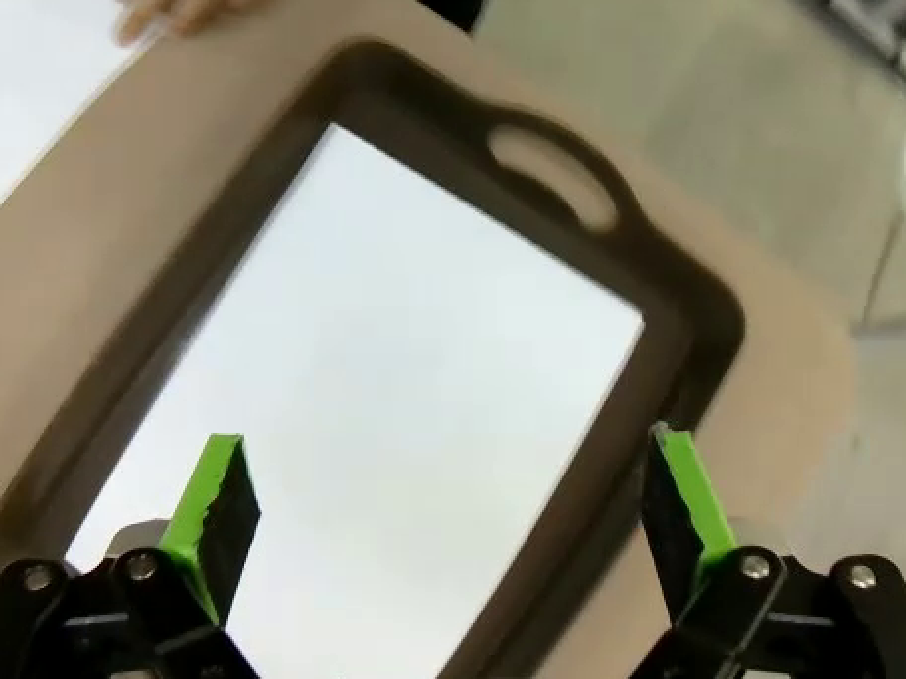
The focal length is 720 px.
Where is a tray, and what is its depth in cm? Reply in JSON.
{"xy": [372, 90], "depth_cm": 41.5}
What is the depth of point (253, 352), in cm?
38.4
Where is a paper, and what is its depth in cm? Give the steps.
Pixel: (412, 368)
Opposite edges: (193, 336), (523, 539)
Span in pixels = sqrt((523 - 193)**2 + (539 - 336)**2) = 387 px
Actual span ~ 21.0 cm
Depth = focal length * actual span / span in pixels = 720 * 21.0 / 387 = 39.1 cm
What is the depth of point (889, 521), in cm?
110.5
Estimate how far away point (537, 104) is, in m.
0.41
